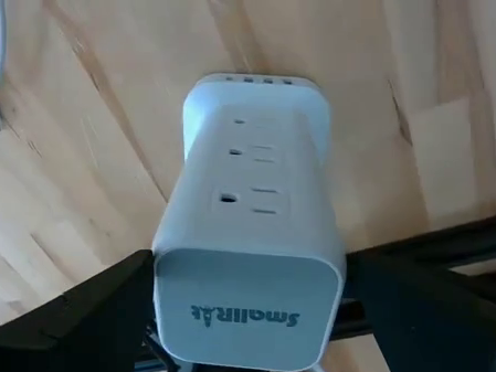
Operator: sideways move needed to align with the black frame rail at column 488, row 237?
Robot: 7.3 inches right
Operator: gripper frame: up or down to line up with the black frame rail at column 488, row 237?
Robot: down
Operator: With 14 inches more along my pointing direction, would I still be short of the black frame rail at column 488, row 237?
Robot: no
